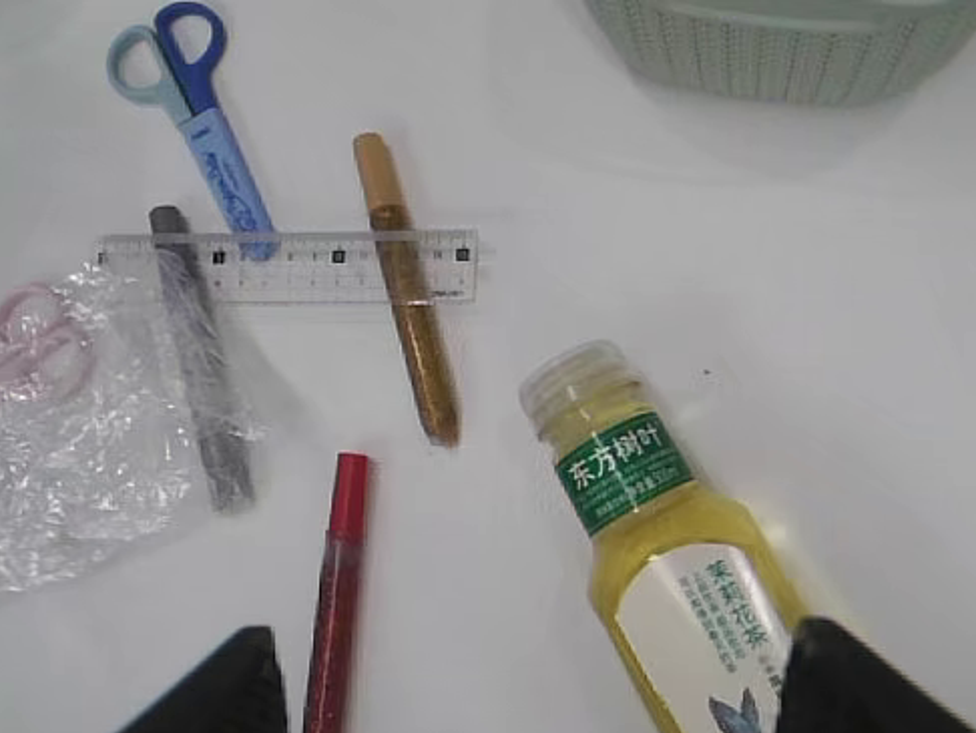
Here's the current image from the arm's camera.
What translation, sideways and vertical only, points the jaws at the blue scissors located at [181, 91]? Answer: left 14.0 cm, up 3.5 cm
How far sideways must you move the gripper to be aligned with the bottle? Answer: right 5.4 cm
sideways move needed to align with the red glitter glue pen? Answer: left 6.6 cm
